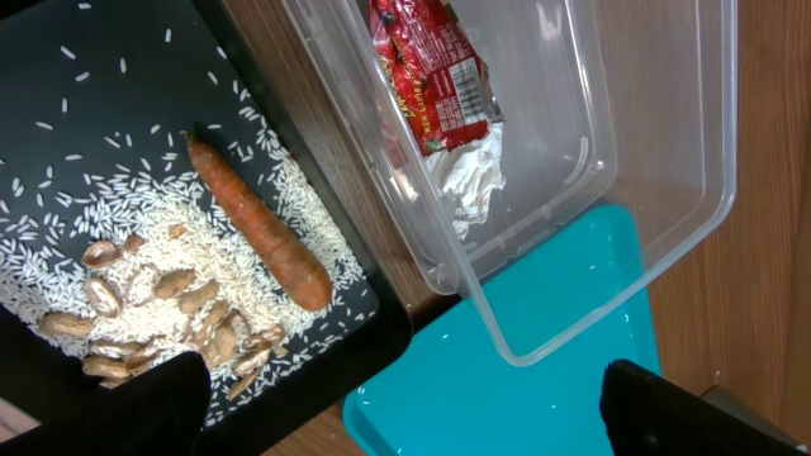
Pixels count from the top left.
To aim the arm at the black tray near 46,386, jog it 8 inches to the left and 4 inches down.
To aim the arm at the red wrapper, jog it 1 inch to the right and 2 inches up.
To aim the arm at the teal tray near 451,403, jog it 2 inches to the right and 9 inches down.
From the fingertips, the distance to the carrot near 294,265 comes to 6 inches.
